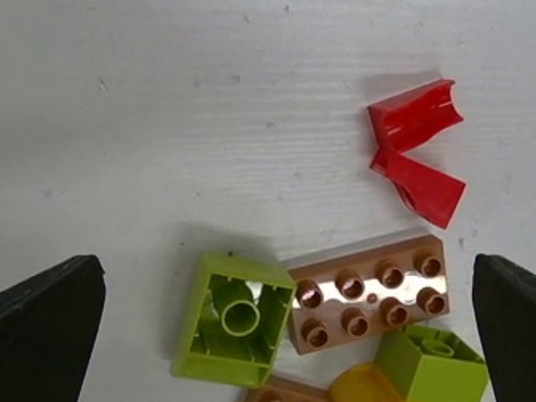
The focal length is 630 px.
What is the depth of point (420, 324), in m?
0.26
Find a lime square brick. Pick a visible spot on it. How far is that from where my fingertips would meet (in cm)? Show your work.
Where the fingertips would meet: at (283, 270), depth ≈ 14.9 cm
Lime square brick: at (241, 297), depth ≈ 21.1 cm
Forward = object depth - fingertip depth = 21.1 - 14.9 = 6.2 cm
Right of the fingertips ≈ -1.6 cm
Down from the fingertips ≈ 1.6 cm
Distance = √(forward² + right² + down²) = √(6.2² + (-1.6)² + 1.6²) = 6.6 cm
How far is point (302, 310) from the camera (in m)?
0.23
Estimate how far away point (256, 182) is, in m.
0.23
